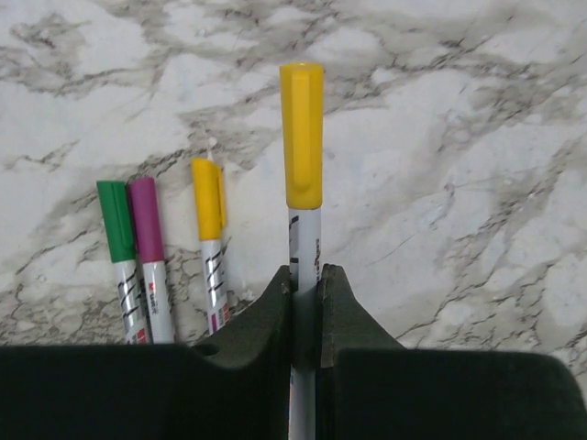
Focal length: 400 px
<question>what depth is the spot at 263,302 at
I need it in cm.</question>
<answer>10.3 centimeters</answer>
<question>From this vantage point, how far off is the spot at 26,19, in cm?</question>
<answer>21.3 centimeters</answer>
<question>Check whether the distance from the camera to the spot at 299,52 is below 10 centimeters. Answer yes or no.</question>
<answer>no</answer>
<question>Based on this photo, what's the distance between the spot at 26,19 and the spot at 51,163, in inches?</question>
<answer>3.0 inches</answer>
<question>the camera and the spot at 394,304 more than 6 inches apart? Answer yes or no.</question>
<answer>yes</answer>
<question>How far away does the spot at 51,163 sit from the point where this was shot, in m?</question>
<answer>0.207 meters</answer>
